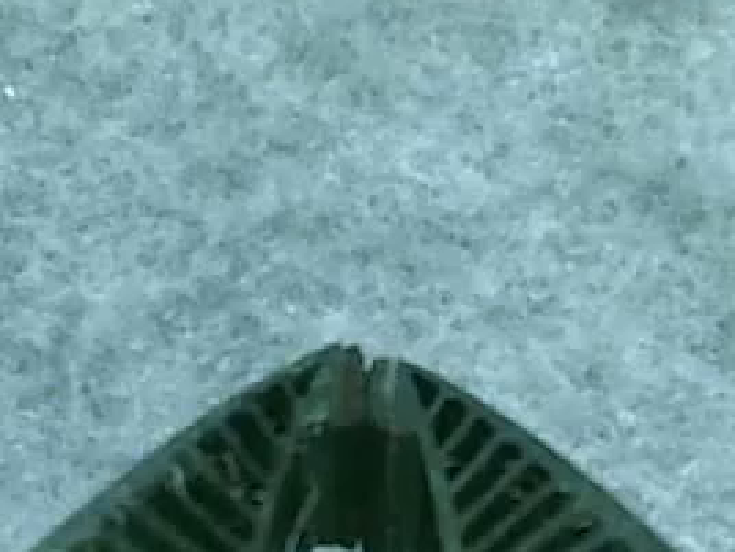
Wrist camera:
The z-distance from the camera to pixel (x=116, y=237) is 0.144 meters.
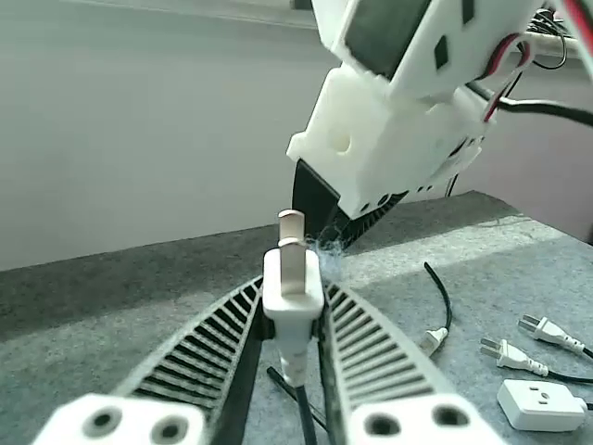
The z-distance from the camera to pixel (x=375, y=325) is 0.101 meters.
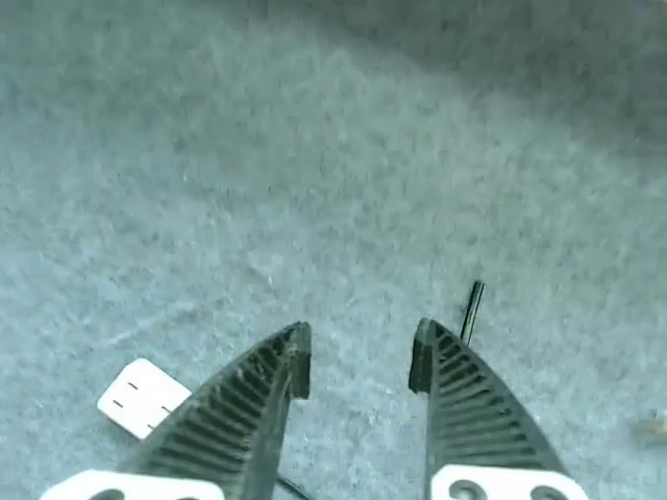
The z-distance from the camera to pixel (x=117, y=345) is 0.266 meters.
